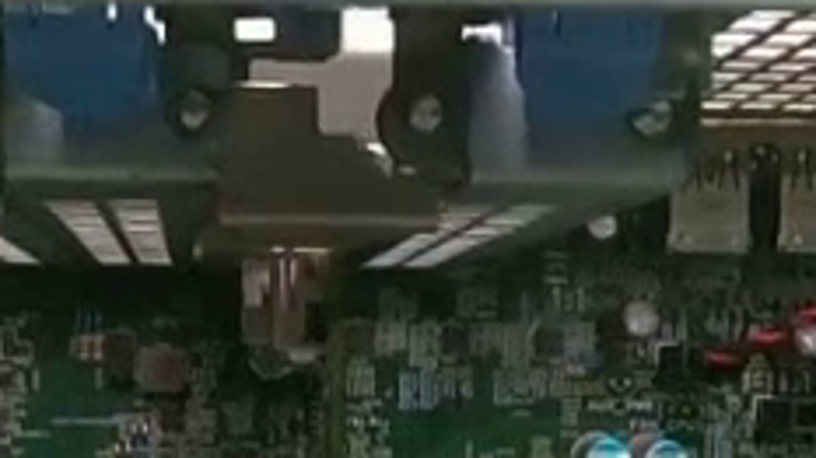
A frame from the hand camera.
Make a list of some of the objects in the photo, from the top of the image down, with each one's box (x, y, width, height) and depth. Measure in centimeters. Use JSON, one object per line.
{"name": "blue plastic clip", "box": [4, 3, 154, 126], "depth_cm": 10.8}
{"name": "blue plastic clip", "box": [508, 7, 154, 126], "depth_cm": 11.0}

